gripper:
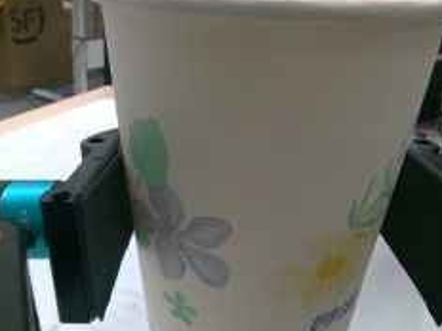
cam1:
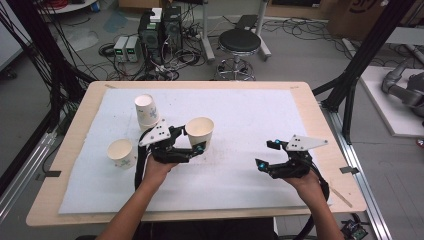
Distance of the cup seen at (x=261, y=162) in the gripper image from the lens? 59 millimeters
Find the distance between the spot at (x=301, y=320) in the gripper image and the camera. 78 millimeters
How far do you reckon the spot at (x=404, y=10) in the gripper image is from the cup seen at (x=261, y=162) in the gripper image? 27 millimeters
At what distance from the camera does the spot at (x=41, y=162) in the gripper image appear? 409 millimeters
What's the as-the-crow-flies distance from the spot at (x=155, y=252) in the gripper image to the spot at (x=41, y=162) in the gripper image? 371 millimeters
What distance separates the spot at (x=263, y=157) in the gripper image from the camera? 59 millimeters
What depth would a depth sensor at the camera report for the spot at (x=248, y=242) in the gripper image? 66 millimeters
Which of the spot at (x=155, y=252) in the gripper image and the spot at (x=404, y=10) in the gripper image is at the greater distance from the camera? the spot at (x=155, y=252) in the gripper image
